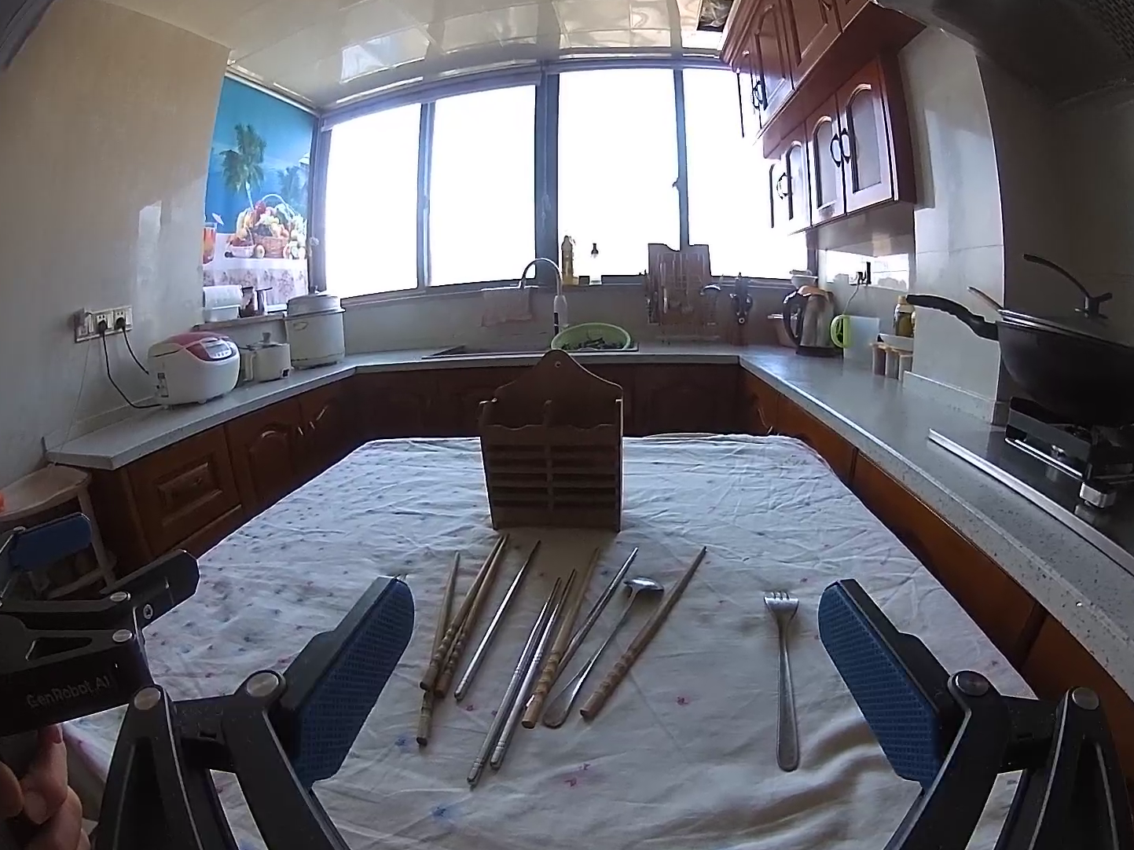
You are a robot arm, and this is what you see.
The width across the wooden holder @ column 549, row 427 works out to 14.5 cm.
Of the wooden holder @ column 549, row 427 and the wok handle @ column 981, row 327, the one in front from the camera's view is the wooden holder.
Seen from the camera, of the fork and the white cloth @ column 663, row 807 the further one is the fork.
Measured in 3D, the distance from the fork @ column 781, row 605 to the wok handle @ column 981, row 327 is 59.6 cm.
